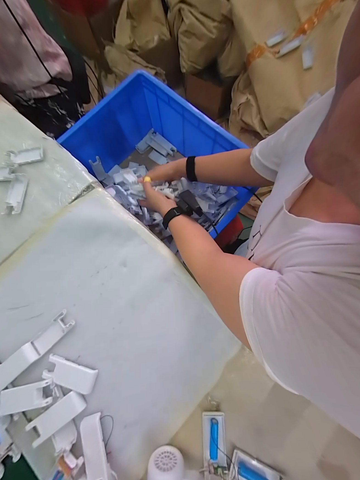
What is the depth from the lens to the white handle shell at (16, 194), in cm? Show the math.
Edges: (21, 173), (12, 214)
Real size parallel to the image plane: about 10.2 cm
Size in pixels = sqrt((21 - 12)^2 + (214 - 173)^2) = 42 px
Focal length: about 170 px
Depth = focal length * real size / size in pixels = 170 * 10.2 / 42 = 41.3 cm
